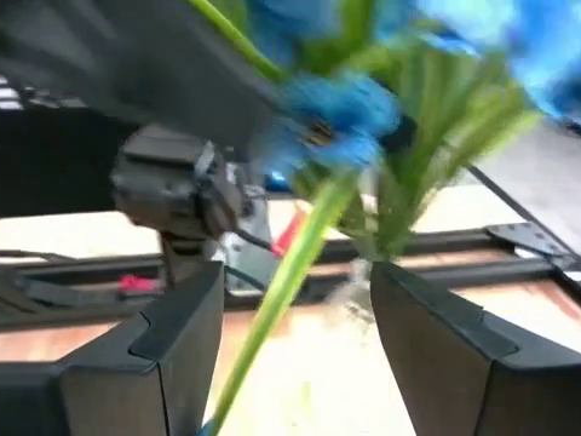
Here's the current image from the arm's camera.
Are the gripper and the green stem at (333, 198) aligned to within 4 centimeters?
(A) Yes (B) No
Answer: (A)
